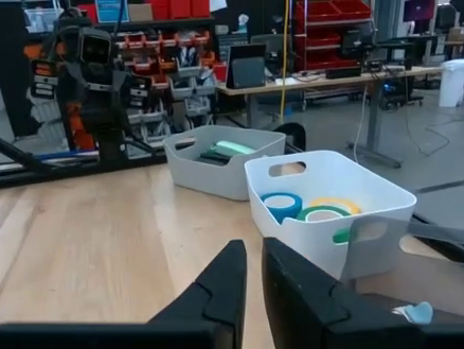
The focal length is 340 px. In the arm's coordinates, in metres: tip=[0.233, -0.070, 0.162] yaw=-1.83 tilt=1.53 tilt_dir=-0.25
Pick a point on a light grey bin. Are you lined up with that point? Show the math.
Light grey bin: at (228, 177)
Where the gripper would land, going straight down: below the picture
Offset right in the picture ≈ -0.004 m
Offset up in the picture ≈ 0.415 m
Picture right, in the arm's axes = (cos(yaw), sin(yaw)) = (cos(-1.83), sin(-1.83)) = (-0.256, -0.967)
Picture up, in the arm's axes = (-sin(yaw), cos(yaw)) = (0.967, -0.256)
Move = offset right * picture right + offset up * picture up = -0.004 * (-0.256, -0.967) + 0.415 * (0.967, -0.256) = (0.402, -0.102) m
Goal = tip + move = (0.233, -0.070) + (0.402, -0.102) = (0.635, -0.172) m
Length of the move = sqrt(0.402^2 + (-0.102)^2) = 0.415 m
Lined up (within 0.02 m)? 0.415 >= 0.02, so no
